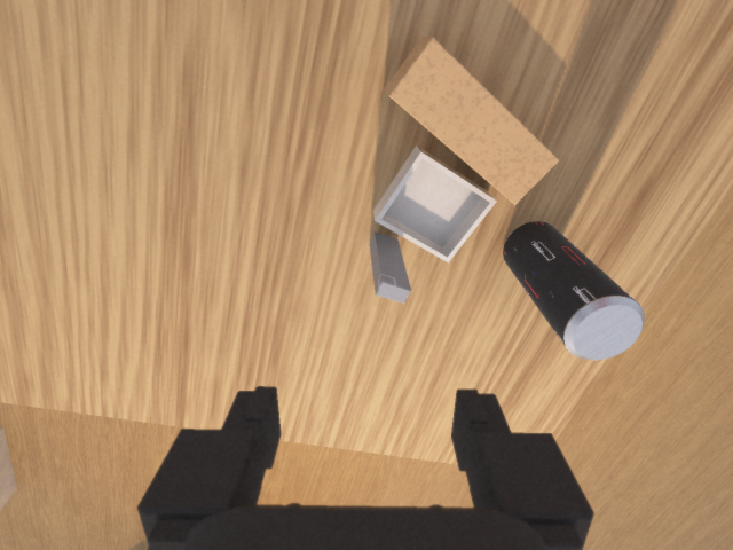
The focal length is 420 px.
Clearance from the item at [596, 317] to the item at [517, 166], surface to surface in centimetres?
Approximately 4cm.
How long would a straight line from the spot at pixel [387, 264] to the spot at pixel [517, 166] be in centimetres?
Approximately 12cm.
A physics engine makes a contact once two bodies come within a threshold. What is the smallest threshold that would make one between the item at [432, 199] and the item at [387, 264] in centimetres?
Approximately 1cm.
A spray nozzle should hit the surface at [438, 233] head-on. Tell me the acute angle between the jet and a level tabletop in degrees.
Approximately 90 deg.
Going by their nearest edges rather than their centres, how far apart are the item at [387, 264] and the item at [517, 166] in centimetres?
Approximately 9cm.
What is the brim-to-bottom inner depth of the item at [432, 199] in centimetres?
Approximately 2cm.
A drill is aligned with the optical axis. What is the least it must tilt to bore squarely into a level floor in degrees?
Approximately 30 deg.
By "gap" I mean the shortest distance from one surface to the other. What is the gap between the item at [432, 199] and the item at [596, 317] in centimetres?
Approximately 4cm.
